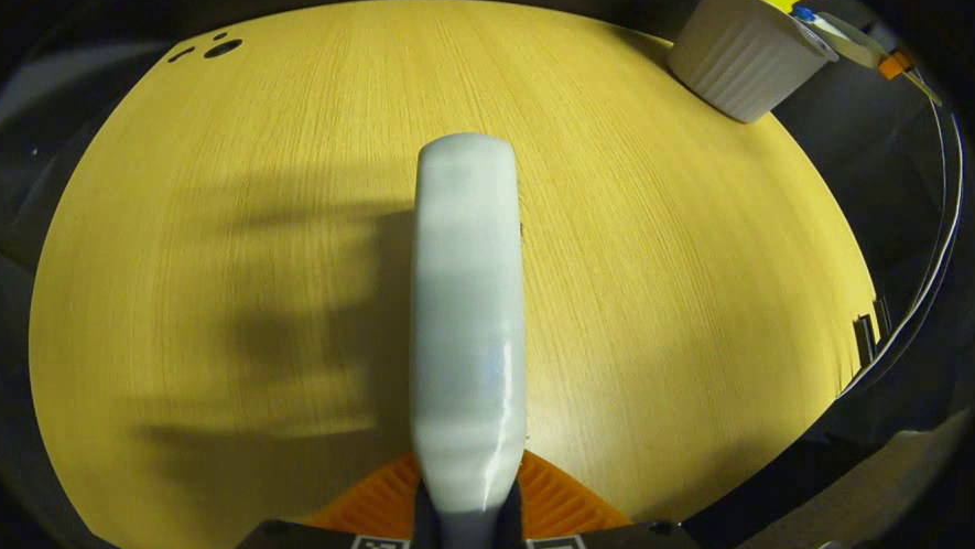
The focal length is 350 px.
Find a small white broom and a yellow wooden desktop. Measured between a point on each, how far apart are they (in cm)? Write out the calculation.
Small white broom: at (468, 318), depth ≈ 10.0 cm
Yellow wooden desktop: at (660, 251), depth ≈ 22.2 cm
Difference across the image ≈ 14.6 cm
Depth difference = 22.2 - 10.0 = 12.2 cm
Distance = sqrt(difference across the image^2 + depth difference^2) = sqrt(14.6^2 + 12.2^2) = 19.0 cm
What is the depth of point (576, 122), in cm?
24.5
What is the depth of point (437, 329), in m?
0.099
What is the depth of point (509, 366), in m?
0.096
